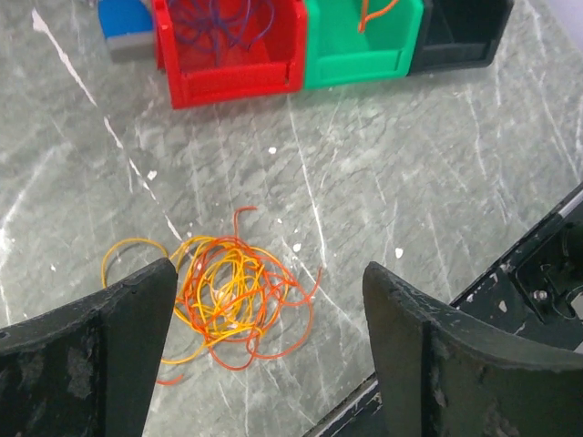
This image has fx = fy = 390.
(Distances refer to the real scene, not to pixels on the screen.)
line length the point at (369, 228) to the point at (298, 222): 3 inches
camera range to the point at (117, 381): 4 inches
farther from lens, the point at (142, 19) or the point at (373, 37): the point at (373, 37)
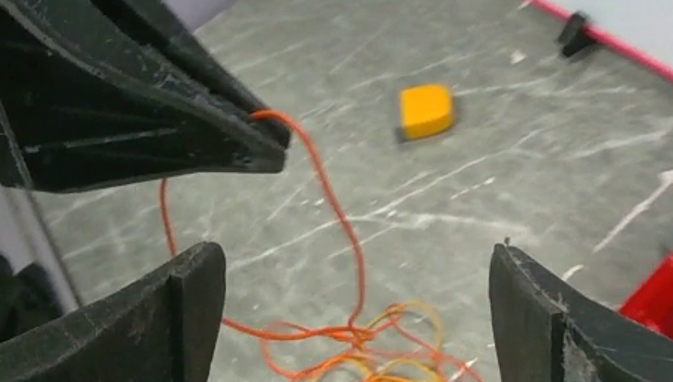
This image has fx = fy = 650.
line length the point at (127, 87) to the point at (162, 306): 3 inches
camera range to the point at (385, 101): 24 inches
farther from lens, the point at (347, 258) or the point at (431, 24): the point at (431, 24)
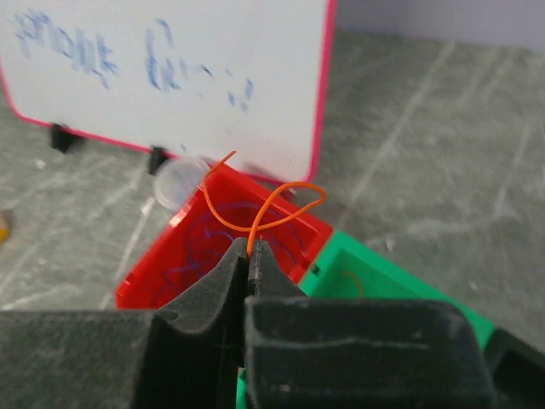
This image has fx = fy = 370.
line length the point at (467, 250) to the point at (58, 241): 17 inches
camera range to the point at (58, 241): 17 inches
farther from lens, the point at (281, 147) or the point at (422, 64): the point at (422, 64)
